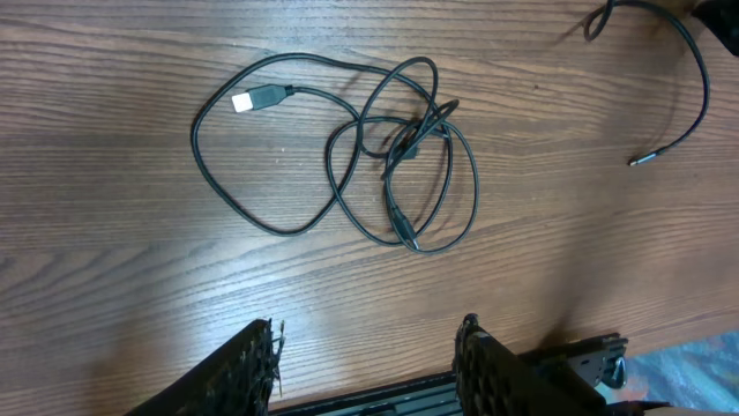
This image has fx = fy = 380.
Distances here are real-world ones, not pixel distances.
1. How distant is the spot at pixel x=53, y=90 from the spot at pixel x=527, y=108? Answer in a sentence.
The distance separating the spot at pixel x=527, y=108 and the spot at pixel x=53, y=90 is roughly 40.1 centimetres.
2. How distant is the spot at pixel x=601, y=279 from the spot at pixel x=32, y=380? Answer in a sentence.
The distance separating the spot at pixel x=32, y=380 and the spot at pixel x=601, y=279 is roughly 64.0 centimetres.
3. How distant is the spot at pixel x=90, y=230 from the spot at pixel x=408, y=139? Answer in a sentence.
The distance separating the spot at pixel x=408, y=139 and the spot at pixel x=90, y=230 is roughly 27.3 centimetres.
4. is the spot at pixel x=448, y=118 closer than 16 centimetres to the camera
No.
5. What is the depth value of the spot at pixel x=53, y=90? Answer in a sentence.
From where the picture was taken, the spot at pixel x=53, y=90 is about 25.4 centimetres away.
